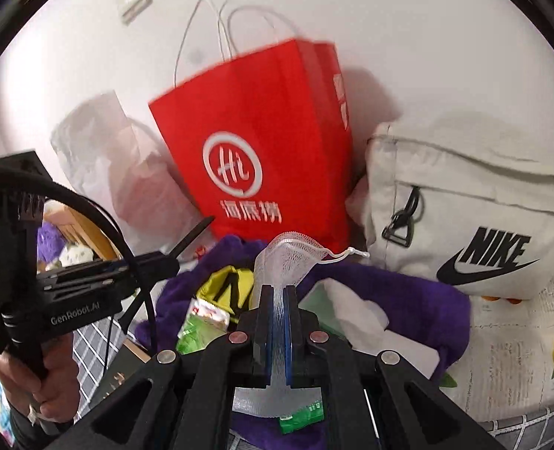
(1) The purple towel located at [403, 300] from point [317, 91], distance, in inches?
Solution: 8.9 in.
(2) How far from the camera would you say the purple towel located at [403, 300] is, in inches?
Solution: 8.2 in.
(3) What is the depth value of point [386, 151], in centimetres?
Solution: 21.0 cm.
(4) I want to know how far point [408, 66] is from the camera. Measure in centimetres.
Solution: 20.7 cm.
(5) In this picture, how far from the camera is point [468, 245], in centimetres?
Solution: 16.7 cm.
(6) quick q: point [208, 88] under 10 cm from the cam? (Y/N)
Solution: N.
